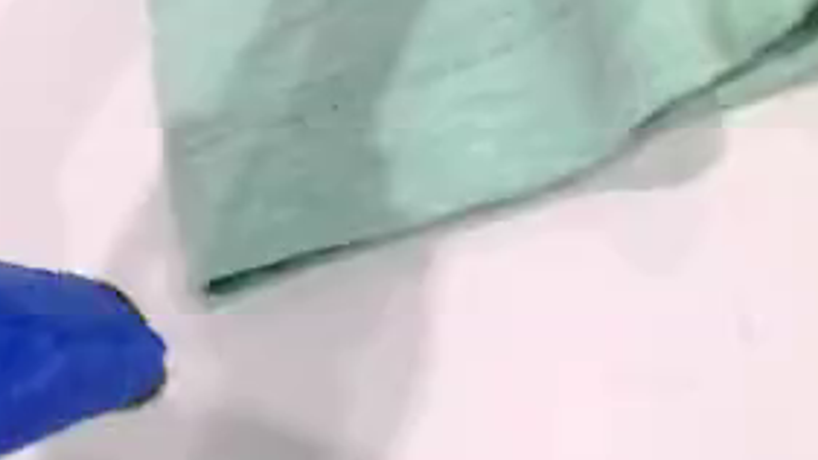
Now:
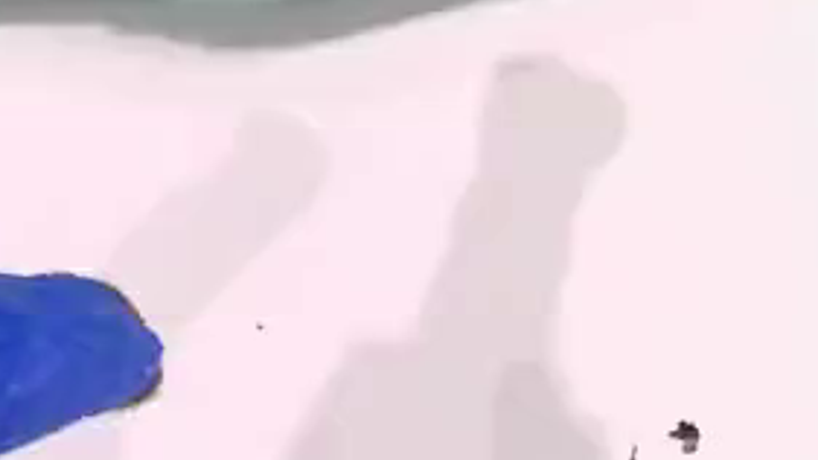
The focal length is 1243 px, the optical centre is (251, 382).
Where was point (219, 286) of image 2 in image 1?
out of view
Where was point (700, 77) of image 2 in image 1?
out of view
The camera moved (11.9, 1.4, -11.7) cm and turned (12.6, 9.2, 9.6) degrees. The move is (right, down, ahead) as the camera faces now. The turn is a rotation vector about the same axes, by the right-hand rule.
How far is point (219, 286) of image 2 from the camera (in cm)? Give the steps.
In image 1: out of view, so can't triangulate
Depth by eye ≈ 18.1 cm
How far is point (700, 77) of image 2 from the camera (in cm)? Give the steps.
In image 1: out of view, so can't triangulate
Depth by eye ≈ 14.8 cm
